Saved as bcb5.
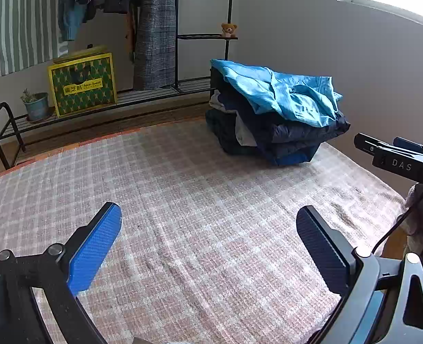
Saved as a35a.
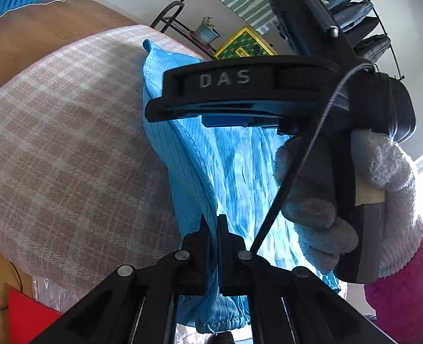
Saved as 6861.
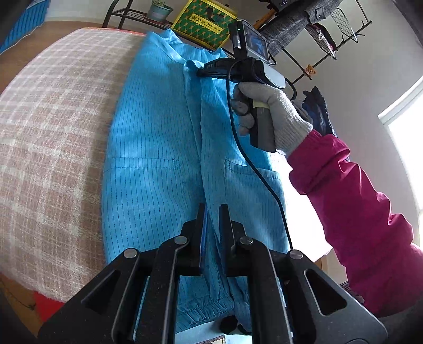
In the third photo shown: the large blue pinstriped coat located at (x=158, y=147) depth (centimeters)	20.2
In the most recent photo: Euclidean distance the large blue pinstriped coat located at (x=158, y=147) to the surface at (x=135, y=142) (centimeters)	3.1
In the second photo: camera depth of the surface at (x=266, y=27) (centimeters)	82.0
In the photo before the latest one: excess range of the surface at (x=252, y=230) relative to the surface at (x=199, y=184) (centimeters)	11.3
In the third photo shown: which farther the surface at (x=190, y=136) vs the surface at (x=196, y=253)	surface at (x=190, y=136)
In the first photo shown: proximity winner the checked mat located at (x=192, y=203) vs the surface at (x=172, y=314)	surface at (x=172, y=314)
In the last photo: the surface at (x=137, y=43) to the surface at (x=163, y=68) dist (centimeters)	19.1
